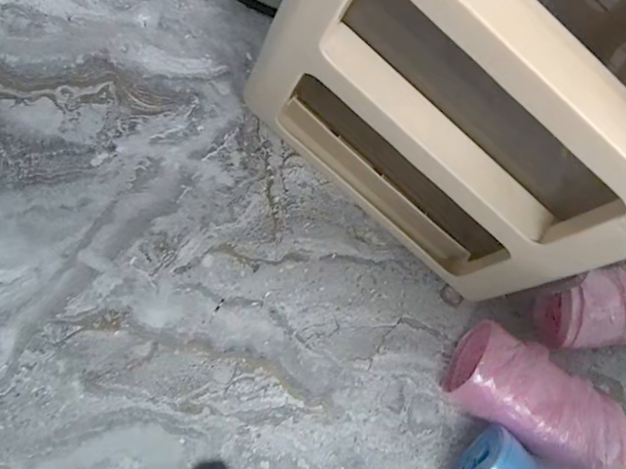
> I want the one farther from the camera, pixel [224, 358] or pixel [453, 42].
pixel [224, 358]
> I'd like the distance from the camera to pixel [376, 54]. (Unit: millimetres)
approximately 240 mm
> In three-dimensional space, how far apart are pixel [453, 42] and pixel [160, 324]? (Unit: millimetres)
approximately 176 mm
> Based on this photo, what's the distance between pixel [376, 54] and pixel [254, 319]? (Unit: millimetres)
approximately 131 mm
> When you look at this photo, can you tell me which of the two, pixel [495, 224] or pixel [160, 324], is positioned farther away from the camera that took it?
pixel [160, 324]
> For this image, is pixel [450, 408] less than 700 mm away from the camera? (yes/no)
yes
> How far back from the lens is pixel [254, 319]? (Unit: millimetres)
approximately 314 mm
